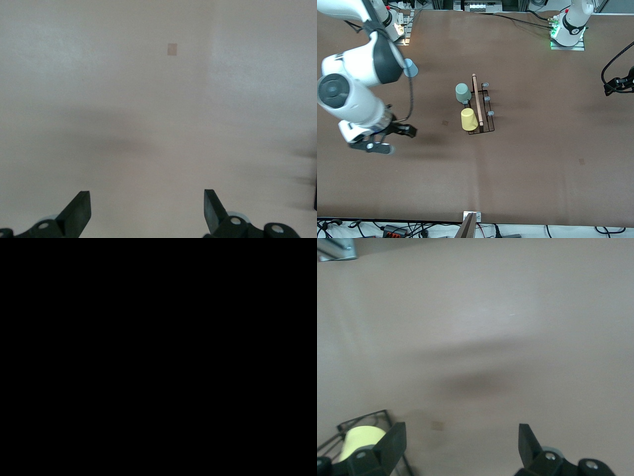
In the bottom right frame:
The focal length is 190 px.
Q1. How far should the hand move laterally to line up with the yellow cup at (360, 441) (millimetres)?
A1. For the yellow cup at (360, 441): 172 millimetres to the left.

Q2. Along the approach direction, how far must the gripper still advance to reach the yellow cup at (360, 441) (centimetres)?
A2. Approx. 12.7 centimetres.

